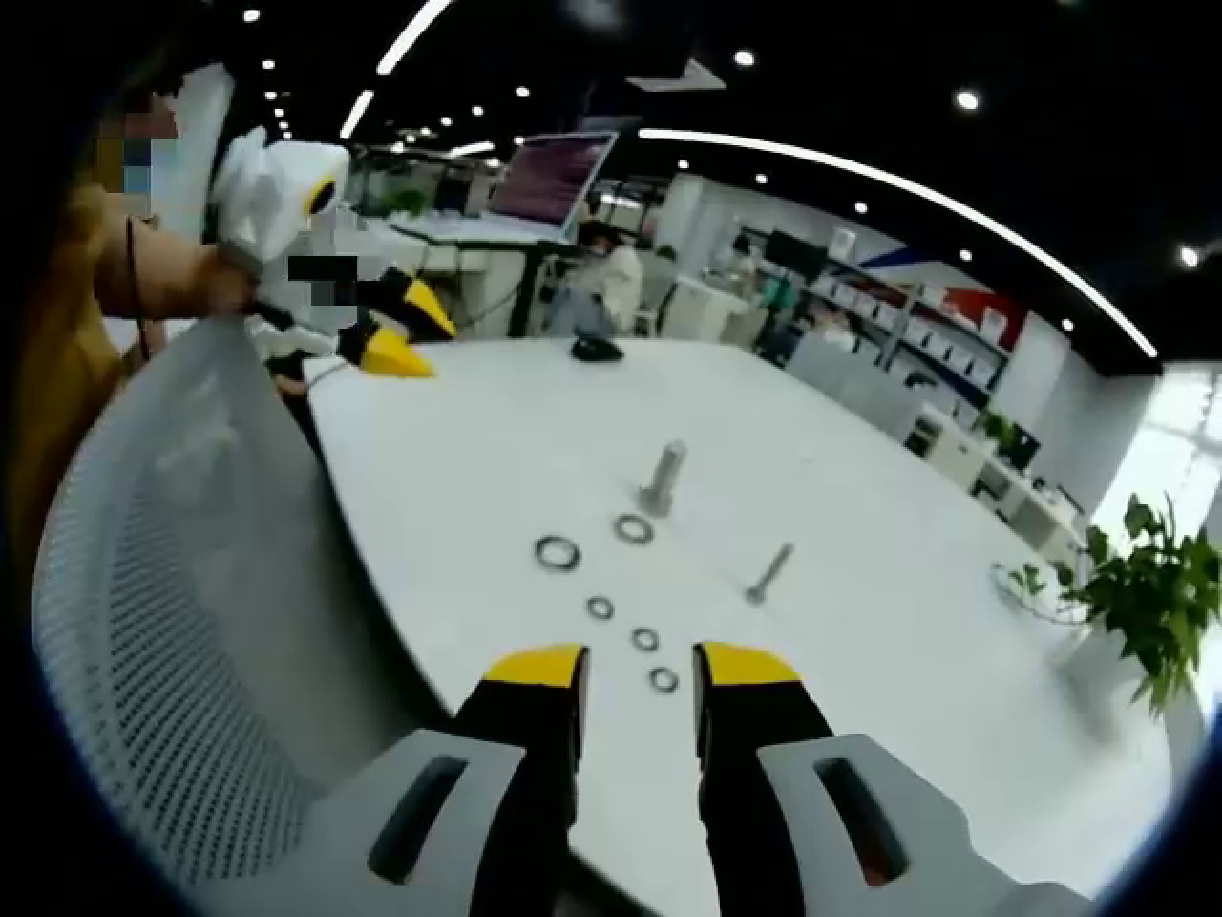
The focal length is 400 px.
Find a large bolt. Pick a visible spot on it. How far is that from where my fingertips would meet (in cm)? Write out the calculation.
Where the fingertips would meet: at (639, 651), depth ~ 12.5 cm
Large bolt: at (655, 497), depth ~ 35.8 cm
Forward = object depth - fingertip depth = 35.8 - 12.5 = 23.3 cm
Right of the fingertips ~ 2.1 cm
Down from the fingertips ~ -3.4 cm
Distance = sqrt(forward**2 + right**2 + down**2) = sqrt(23.3**2 + 2.1**2 + (-3.4)**2) = 23.6 cm
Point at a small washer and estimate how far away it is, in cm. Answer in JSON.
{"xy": [634, 530], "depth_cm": 33.5}
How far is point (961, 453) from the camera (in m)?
2.10
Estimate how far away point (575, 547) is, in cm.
29.8
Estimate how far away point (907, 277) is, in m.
4.00
